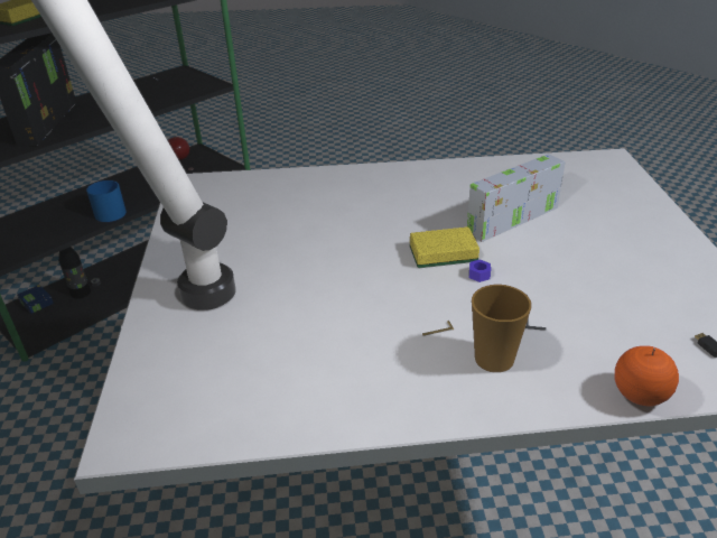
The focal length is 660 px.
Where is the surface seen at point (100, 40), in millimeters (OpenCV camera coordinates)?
(-265, -234, 697)

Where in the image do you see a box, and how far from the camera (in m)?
(514,196), 1.073 m

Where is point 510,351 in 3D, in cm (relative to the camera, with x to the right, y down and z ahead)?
(18.9, 10.2, 81.5)

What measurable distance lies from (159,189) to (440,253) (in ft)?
1.378

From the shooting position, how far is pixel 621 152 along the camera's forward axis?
133.1 cm

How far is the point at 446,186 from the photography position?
123.6cm

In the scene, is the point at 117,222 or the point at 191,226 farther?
the point at 117,222

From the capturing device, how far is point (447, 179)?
49.49 inches

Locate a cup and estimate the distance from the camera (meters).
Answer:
(499, 334), 0.791 meters

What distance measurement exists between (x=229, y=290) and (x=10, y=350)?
53.32 inches

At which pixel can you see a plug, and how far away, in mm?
(710, 345), 850 mm

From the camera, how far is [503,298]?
2.755 ft

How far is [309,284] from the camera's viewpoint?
3.295 feet

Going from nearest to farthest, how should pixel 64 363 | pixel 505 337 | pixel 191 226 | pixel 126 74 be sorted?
pixel 126 74 < pixel 505 337 < pixel 191 226 < pixel 64 363

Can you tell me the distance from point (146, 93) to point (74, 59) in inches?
56.61

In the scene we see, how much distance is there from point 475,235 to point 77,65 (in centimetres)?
63.7

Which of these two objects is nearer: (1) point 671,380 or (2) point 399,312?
(1) point 671,380

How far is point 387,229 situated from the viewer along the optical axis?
3.682 feet

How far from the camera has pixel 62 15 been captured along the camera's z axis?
0.662m

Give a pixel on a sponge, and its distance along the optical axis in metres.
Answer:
[444,247], 1.026 metres

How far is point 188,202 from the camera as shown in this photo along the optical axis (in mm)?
867
